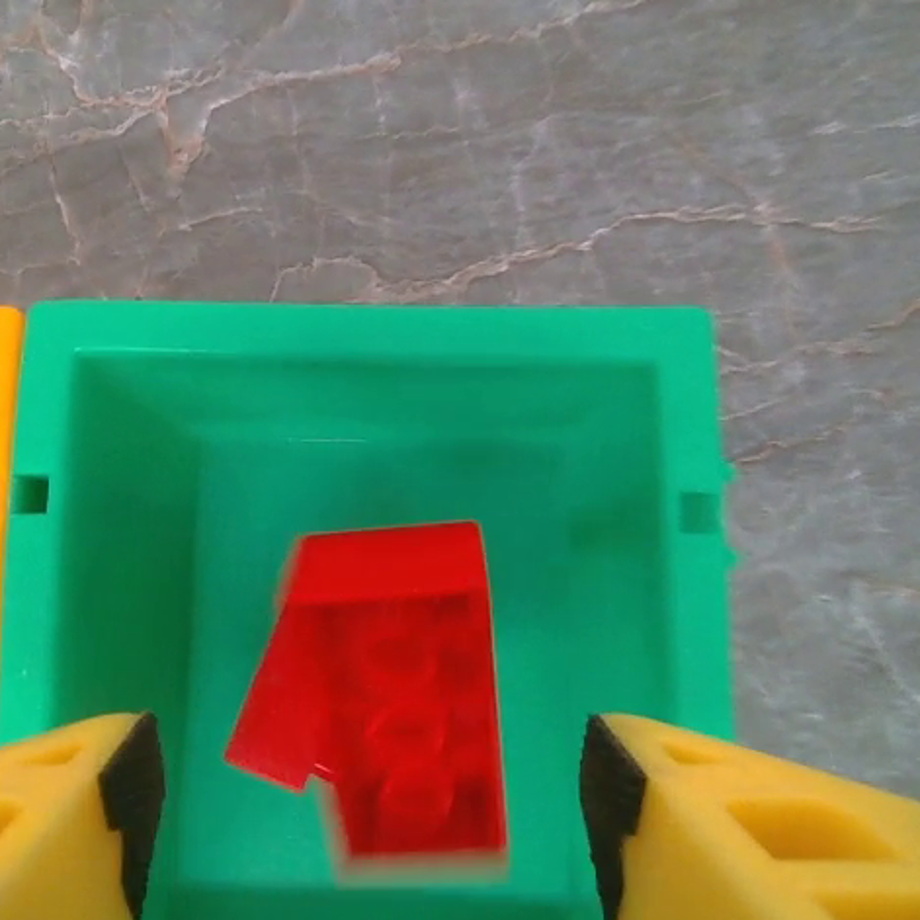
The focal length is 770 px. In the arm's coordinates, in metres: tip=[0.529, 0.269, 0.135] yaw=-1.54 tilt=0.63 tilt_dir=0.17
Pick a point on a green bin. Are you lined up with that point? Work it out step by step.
Green bin: pixel (49, 586)
Where the gripper would land if it went straight down: (402, 687)
Error right in the image ≈ -0.057 m
Error up in the image ≈ 0.020 m
Image right, in the arm's axes = (cos(yaw), sin(yaw)) = (cos(-1.54), sin(-1.54)) = (0.031, -1.000)
Image up, in the arm's axes = (-sin(yaw), cos(yaw)) = (1.000, 0.031)
Move = error right * image right + error up * image up = -0.057 * (0.031, -1.000) + 0.020 * (1.000, 0.031) = (0.018, 0.058) m
Target = tip + move = (0.529, 0.269) + (0.018, 0.058) = (0.547, 0.327) m
Distance to move = sqrt(0.018^2 + 0.058^2) = 0.061 m
Lined up (within 0.02 m)? 0.061 >= 0.02, so no
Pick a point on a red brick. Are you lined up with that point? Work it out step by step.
Red brick: pixel (391, 686)
Where the gripper would land if it went straight down: (402, 687)
Error right in the image ≈ -0.003 m
Error up in the image ≈ 0.000 m
Image right, in the arm's axes = (cos(yaw), sin(yaw)) = (cos(-1.54), sin(-1.54)) = (0.031, -1.000)
Image up, in the arm's axes = (-sin(yaw), cos(yaw)) = (1.000, 0.031)
Move = error right * image right + error up * image up = -0.003 * (0.031, -1.000) + 0.000 * (1.000, 0.031) = (0.000, 0.003) m
Target = tip + move = (0.529, 0.269) + (0.000, 0.003) = (0.529, 0.272) m
Distance to move = sqrt(0.000^2 + 0.003^2) = 0.003 m
Lined up (within 0.02 m)? 0.003 < 0.02, so yes
